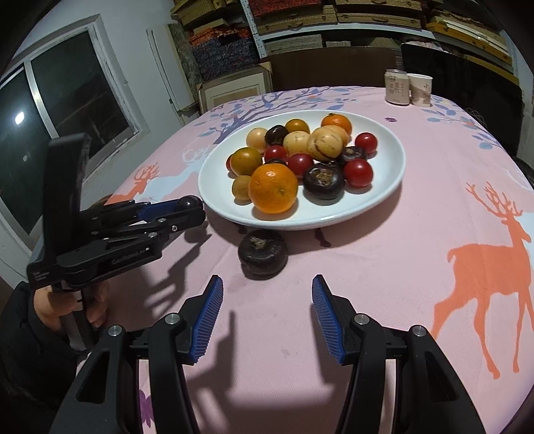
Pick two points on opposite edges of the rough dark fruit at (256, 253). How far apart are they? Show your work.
True size: about 4.0 cm
Endpoints: (238, 253), (287, 253)
Size in the image = 287 - 238 = 49 px
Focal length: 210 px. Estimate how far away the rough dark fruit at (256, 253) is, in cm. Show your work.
Distance from the camera = focal length * true size / size in the image = 210 * 4.0 / 49 = 17.1 cm
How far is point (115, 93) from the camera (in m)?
0.89
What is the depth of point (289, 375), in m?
0.11
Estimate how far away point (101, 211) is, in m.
0.16
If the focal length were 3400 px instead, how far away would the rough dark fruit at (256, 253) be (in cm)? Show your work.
Distance from the camera = focal length * true size / size in the image = 3400 * 4.0 / 49 = 277.6 cm
